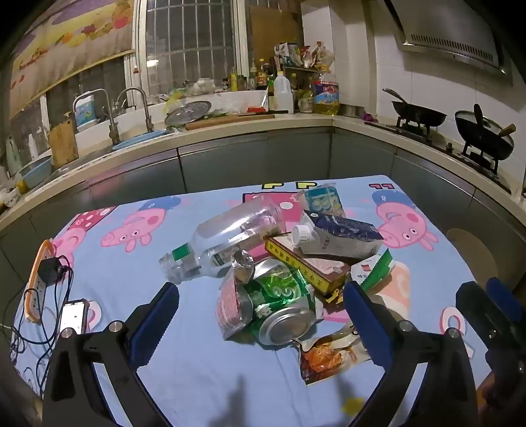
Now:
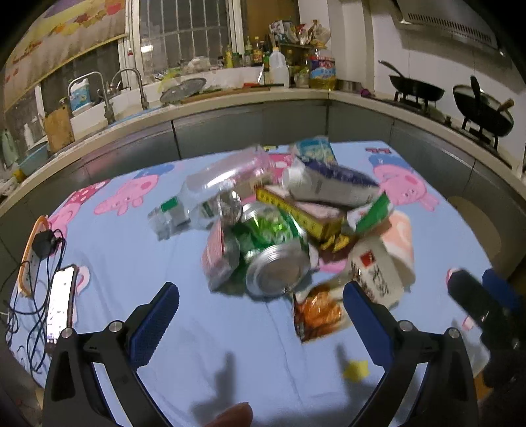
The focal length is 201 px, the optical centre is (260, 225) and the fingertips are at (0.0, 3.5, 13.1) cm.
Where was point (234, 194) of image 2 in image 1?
[247, 253]
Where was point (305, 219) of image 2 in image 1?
[312, 275]
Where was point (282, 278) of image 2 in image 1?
[290, 330]
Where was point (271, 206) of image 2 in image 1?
[281, 262]
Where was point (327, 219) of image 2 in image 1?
[332, 274]
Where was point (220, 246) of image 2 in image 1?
[235, 304]
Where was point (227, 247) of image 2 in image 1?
[240, 303]
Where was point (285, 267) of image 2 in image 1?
[294, 323]
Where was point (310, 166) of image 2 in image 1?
[318, 224]
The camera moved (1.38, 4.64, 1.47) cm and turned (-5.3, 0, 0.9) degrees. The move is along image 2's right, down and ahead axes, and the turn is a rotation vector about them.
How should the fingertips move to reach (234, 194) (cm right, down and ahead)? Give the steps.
Match in image 1: (247, 253)
Lens distortion: small
Without the rotation = (247, 253) rotated by (5.3, 0, -0.9) degrees = (247, 234)
Disparity in y = 234 - 194 = 40 px
Pixels from centre = 234 - 225 = 9 px
Depth = (focal length × move down - pixels from centre × move ahead) / disparity = (201 × 4.64 - 9 × 1.47) / 40 = (932.64 - 13.23) / 40 = 919.41 / 40 = 23.0 cm
Right of the camera = (x - centre x) × depth / focal length = (234 - 260) × 23.0 / 201 = -3.0 cm
Down from the camera = (y - centre y) × depth / focal length = (194 - 225) × 23.0 / 201 = -3.5 cm
Offset = (right, down, depth) - fingertips = (-3.0, -3.5, 23.0) - (0.0, 3.5, 13.1) = (-3.0, -7.0, 9.9) cm
Would the fingertips close on that exact spot? no
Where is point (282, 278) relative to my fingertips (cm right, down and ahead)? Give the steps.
Match in image 1: (290, 330)
Lens distortion: too large to triangulate
Estimated depth ≈ 19.4 cm
Right of the camera = (x - centre x) × depth / focal length = (282 - 260) × 19.4 / 201 = 2.1 cm
Down from the camera = (y - centre y) × depth / focal length = (278 - 225) × 19.4 / 201 = 5.1 cm
Offset = (right, down, depth) - fingertips = (2.1, 5.1, 19.4) - (0.0, 3.5, 13.1) = (2.1, 1.6, 6.3) cm
Would the fingertips close on that exact spot? no
